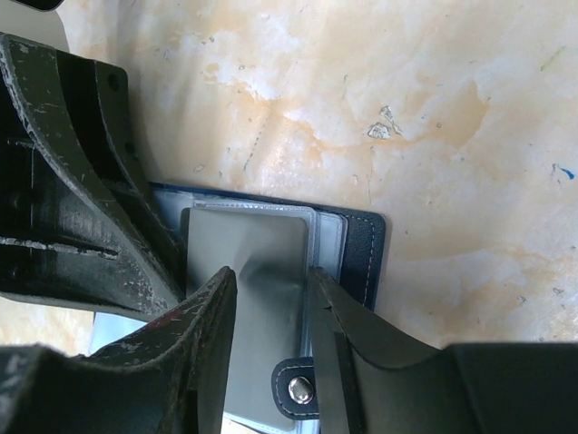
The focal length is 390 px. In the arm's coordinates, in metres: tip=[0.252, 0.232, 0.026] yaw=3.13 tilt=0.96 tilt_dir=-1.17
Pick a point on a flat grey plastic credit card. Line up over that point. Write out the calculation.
Flat grey plastic credit card: pixel (252, 254)
Going straight down, the gripper lands at: (281, 272)
Offset right in the picture ~ -0.013 m
Offset up in the picture ~ 0.006 m
Picture right, in the arm's axes = (cos(yaw), sin(yaw)) = (cos(3.13), sin(3.13)) = (-1.000, 0.012)
Picture up, in the arm's axes = (-sin(yaw), cos(yaw)) = (-0.012, -1.000)
Move = offset right * picture right + offset up * picture up = -0.013 * (-1.000, 0.012) + 0.006 * (-0.012, -1.000) = (0.013, -0.006) m
New position = tip + move = (0.252, 0.232) + (0.013, -0.006) = (0.265, 0.226) m
Distance to move = sqrt(0.013**2 + (-0.006)**2) = 0.014 m
Lined up before moving (within 0.02 m)? 0.014 < 0.02, so yes
